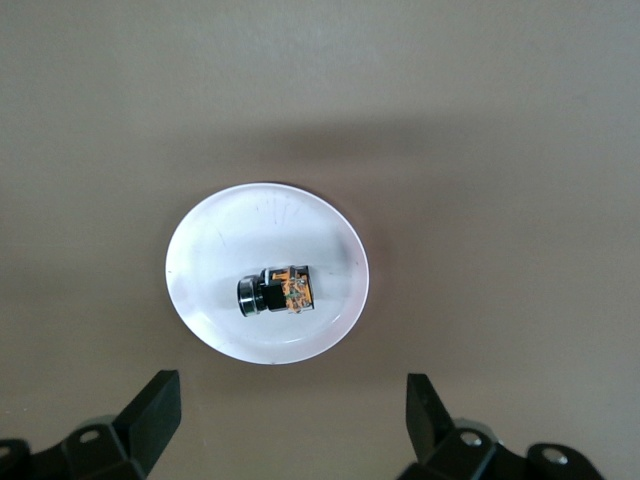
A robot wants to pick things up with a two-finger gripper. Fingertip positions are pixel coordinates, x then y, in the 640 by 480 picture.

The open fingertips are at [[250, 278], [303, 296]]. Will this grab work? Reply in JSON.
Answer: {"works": false, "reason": "too_narrow"}

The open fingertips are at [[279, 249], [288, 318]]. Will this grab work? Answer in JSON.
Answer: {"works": true}

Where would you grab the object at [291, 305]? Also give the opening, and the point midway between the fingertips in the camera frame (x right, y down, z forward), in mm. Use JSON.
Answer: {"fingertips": [[233, 286], [321, 285]], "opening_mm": 83, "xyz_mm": [-43, 42, 367]}

